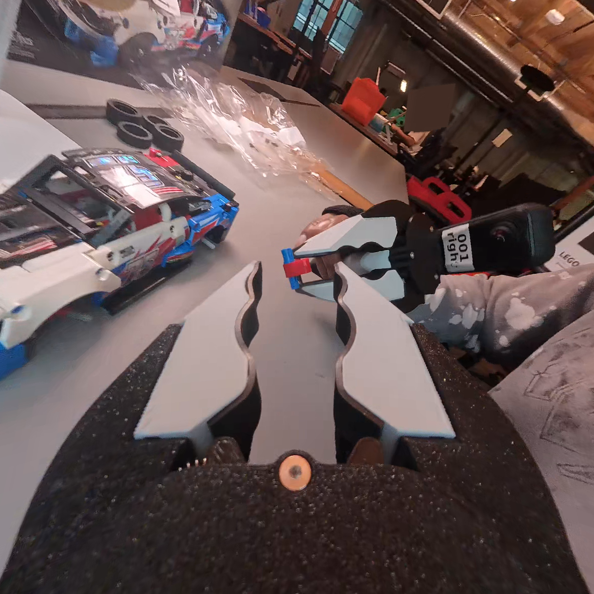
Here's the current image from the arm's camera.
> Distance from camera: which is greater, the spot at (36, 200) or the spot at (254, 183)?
The spot at (254, 183).
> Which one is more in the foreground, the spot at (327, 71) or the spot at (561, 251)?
The spot at (561, 251).
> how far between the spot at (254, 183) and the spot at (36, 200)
36.1cm.
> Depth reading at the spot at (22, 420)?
15.7cm.
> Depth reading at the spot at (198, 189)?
31.2cm.
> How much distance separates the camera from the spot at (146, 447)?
6.1cm.
